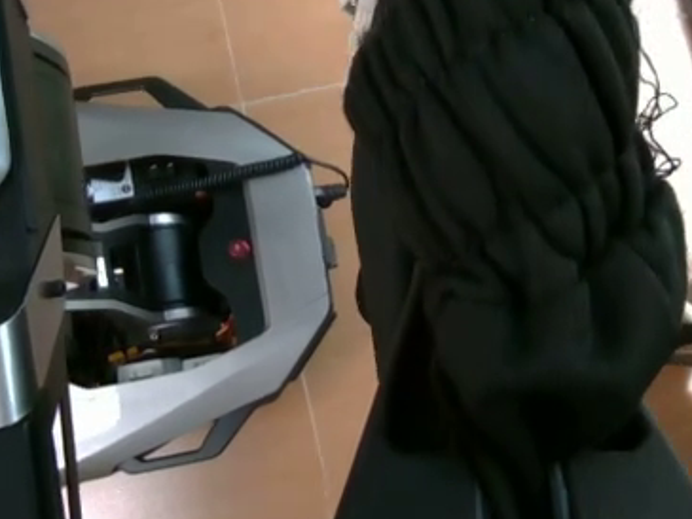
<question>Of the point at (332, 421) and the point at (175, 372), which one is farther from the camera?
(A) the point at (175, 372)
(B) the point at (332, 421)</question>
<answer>(B)</answer>
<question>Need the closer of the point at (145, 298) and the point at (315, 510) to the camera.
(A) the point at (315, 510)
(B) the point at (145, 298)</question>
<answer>(B)</answer>
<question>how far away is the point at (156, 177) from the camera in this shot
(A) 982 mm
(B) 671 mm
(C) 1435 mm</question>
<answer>(A)</answer>
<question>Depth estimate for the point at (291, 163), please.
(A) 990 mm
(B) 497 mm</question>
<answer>(A)</answer>
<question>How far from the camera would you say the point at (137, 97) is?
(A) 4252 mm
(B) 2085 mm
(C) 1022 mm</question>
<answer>(C)</answer>
